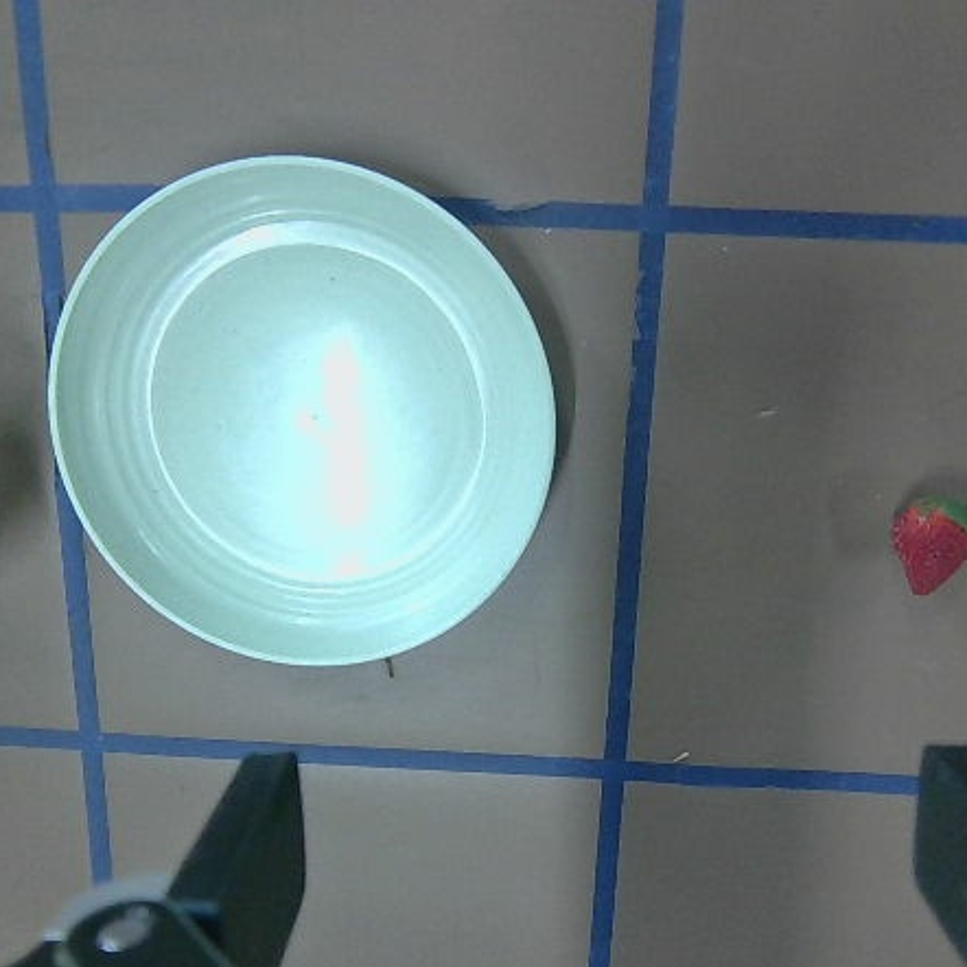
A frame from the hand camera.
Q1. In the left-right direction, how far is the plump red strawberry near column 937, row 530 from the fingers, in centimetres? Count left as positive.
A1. -13.9

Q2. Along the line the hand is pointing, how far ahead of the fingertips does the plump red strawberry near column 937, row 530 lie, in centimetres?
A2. 24.2

